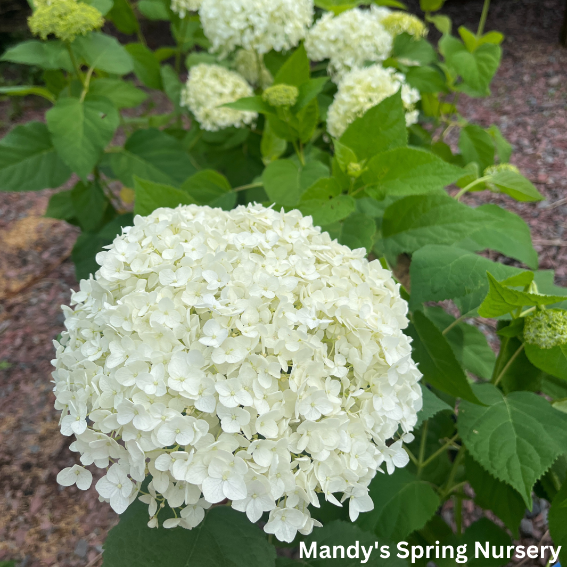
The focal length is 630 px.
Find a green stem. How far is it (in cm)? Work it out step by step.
Pixel: (508, 364)
Opposite edges: (494, 384), (523, 343)
Size in pixels = √((523 − 494)² + (384 − 343)²) = 50 px
True size ≈ 4.3 cm
Distance from the camera = focal length × true size / size in pixels = 630 × 4.3 / 50 = 54.2 cm
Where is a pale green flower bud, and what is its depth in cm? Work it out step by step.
Pixel: (281, 95)
Opposite edges: (262, 96), (298, 93)
Size in pixels = √((298 − 262)² + (96 − 93)²) = 36 px
True size ≈ 3.7 cm
Distance from the camera = focal length × true size / size in pixels = 630 × 3.7 / 36 = 64.8 cm
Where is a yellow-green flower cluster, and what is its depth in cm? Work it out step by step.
Pixel: (404, 24)
Opposite edges: (381, 19), (426, 29)
Size in pixels = √((426 − 381)² + (29 − 19)²) = 46 px
True size ≈ 6.1 cm
Distance from the camera = focal length × true size / size in pixels = 630 × 6.1 / 46 = 83.5 cm
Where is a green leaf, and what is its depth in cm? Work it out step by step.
Pixel: (452, 277)
Opposite edges: (410, 277), (522, 271)
Size in pixels = √((522 − 410)² + (277 − 271)²) = 112 px
True size ≈ 8.7 cm
Distance from the camera = focal length × true size / size in pixels = 630 × 8.7 / 112 = 48.9 cm
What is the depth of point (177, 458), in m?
0.393
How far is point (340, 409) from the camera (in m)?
0.419
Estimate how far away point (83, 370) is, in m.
0.424
